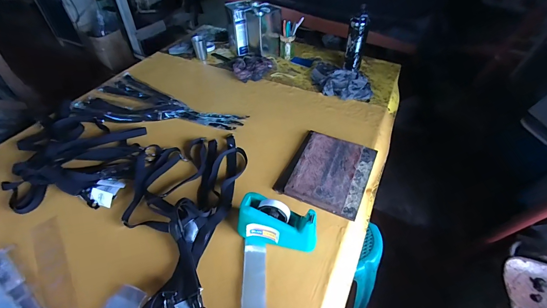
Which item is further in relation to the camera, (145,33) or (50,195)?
(145,33)

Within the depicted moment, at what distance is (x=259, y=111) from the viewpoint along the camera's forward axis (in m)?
1.076

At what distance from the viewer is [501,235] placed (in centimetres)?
134.5

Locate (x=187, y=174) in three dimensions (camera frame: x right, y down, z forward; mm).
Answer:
(-266, 65, 856)

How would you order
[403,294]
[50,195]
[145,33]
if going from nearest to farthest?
1. [50,195]
2. [403,294]
3. [145,33]

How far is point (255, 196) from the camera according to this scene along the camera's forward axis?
0.695 meters

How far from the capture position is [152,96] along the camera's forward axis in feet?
3.725

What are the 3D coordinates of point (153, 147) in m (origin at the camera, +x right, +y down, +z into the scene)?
(-0.403, -0.020, 0.925)

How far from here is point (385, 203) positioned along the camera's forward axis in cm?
154.7

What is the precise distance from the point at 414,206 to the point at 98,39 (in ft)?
9.182

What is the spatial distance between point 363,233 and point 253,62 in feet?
2.901

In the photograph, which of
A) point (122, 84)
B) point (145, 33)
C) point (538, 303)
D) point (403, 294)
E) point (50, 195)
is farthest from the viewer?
point (145, 33)

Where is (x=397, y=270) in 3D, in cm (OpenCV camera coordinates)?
(64.6, 60.6, 143.2)

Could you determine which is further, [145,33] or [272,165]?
[145,33]

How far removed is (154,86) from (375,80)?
965 millimetres

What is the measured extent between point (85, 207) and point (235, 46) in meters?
0.959

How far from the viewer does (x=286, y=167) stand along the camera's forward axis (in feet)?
2.853

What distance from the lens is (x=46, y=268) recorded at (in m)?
0.663

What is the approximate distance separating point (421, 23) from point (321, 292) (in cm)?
186.9

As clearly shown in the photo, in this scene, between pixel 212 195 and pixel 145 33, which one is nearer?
pixel 212 195

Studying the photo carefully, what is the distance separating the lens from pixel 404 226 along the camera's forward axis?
4.834 ft

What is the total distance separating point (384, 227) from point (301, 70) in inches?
38.27

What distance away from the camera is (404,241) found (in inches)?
57.35
